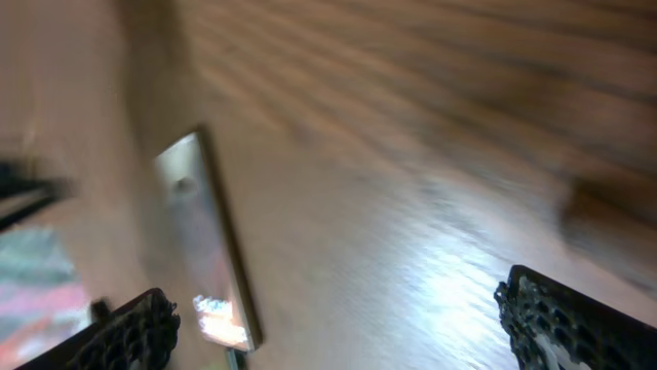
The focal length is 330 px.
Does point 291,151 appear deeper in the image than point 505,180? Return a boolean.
true

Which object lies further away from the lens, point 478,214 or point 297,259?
point 297,259

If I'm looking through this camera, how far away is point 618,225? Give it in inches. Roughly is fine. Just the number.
4

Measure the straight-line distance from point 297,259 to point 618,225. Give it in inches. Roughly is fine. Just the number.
6

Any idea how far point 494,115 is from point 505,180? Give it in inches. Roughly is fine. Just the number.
1

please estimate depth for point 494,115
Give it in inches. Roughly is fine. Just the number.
5

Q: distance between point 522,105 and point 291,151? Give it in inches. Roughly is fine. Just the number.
4

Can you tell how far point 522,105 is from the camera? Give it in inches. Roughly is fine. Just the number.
4

